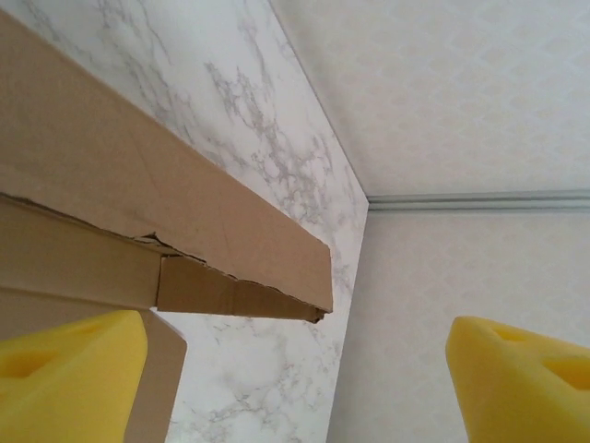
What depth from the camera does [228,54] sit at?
1.330ft

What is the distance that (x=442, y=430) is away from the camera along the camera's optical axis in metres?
0.634

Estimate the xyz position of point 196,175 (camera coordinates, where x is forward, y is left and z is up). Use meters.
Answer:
(0.140, 0.038, 0.017)

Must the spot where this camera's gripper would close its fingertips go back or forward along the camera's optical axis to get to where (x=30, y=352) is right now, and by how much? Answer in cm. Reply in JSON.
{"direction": "back", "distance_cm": 2.4}

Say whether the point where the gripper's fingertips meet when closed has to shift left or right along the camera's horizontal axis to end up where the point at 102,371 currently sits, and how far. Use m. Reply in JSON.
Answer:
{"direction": "left", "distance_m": 0.042}

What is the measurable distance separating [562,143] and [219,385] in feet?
2.153

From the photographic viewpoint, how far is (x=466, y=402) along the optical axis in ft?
0.280

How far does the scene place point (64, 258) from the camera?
0.246 metres

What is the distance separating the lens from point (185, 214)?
128 millimetres

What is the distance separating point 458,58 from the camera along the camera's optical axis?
513 millimetres

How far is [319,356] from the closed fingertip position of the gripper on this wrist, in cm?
57.3

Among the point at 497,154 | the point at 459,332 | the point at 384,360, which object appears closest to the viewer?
the point at 459,332

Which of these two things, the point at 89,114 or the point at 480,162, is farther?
the point at 480,162

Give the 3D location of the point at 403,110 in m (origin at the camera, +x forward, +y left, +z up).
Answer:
(0.631, -0.192, 0.192)

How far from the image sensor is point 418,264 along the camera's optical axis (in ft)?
2.623

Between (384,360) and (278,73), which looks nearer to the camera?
(278,73)

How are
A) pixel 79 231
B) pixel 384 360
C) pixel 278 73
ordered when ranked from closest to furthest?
pixel 79 231 → pixel 278 73 → pixel 384 360

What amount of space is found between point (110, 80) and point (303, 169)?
0.333 metres

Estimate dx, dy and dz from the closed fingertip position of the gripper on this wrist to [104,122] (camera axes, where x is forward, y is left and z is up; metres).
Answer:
(0.010, 0.057, 0.058)

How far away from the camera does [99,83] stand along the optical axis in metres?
0.108

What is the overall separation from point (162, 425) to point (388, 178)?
66.9 centimetres

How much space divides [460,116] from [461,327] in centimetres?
60.8

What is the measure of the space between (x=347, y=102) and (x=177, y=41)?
0.375 meters

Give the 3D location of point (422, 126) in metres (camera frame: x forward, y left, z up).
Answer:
(0.654, -0.234, 0.169)

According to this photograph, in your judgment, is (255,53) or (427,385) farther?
(427,385)

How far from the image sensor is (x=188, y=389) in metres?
0.353

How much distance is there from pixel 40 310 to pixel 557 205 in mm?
854
